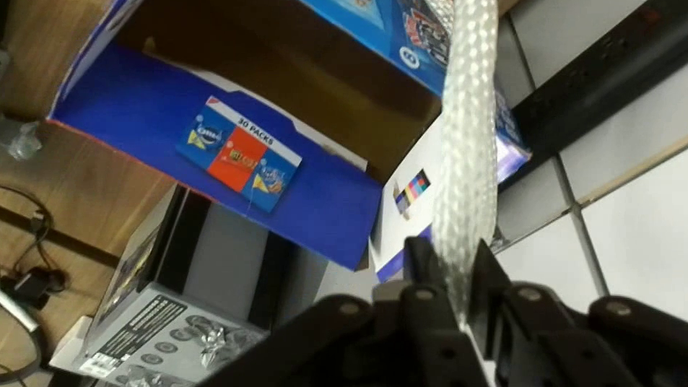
Of the point at 82,182 and the point at 610,107, which one is farther from the camera?
1. the point at 610,107 2. the point at 82,182
2.
Taking the point at 138,29 as the reference, how far behind it is the point at 177,201 in depth?
1. 105mm 2. 192mm
2.
The point at 564,30 — depth?
1. 462mm 2. 327mm
1.
Assess if the point at 427,335 is at a larger distance from the camera than the point at 498,377.
1. Yes 2. No
2.
how far is it the point at 177,201 to the point at 427,335
1. 797mm 2. 349mm 3. 527mm
3.
